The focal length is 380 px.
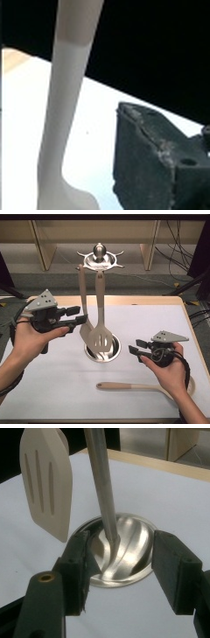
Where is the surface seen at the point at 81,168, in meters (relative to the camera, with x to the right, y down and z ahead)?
(-0.030, 0.079, 0.479)

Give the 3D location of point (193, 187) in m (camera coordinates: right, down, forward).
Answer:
(0.017, 0.016, 0.081)

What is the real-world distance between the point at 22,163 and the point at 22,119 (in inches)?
3.37

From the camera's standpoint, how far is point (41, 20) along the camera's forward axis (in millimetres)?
1466

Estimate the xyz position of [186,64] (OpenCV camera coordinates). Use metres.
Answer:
(0.248, -0.130, 1.307)

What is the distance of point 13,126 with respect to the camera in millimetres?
520

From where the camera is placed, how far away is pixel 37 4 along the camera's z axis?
143.6cm

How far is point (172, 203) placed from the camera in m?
0.081

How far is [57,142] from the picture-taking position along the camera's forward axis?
0.157 m

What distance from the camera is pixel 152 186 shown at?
8.9 centimetres

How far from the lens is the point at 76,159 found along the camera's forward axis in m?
0.490

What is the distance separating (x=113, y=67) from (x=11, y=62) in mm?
786

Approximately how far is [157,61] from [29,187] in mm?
969

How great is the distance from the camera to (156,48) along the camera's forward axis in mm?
1325

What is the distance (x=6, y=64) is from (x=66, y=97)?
548 mm

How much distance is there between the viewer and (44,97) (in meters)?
0.583
